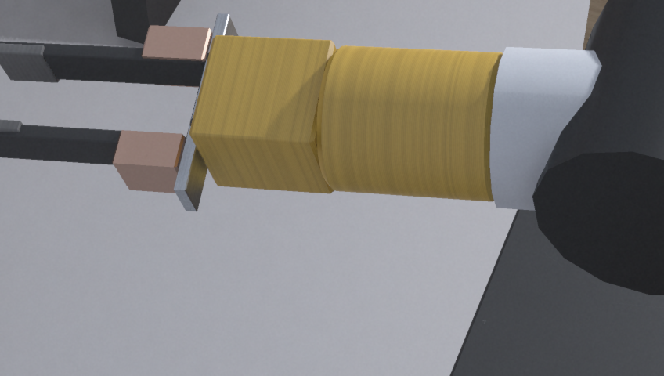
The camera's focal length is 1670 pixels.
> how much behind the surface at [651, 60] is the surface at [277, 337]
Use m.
1.440 metres
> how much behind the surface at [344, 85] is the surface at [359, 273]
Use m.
1.460 metres
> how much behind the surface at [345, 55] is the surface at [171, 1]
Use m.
1.706 metres
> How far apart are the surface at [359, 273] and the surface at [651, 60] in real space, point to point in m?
1.509 metres
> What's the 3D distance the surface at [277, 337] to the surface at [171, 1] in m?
0.580 metres
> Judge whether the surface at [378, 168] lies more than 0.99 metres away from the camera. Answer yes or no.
no
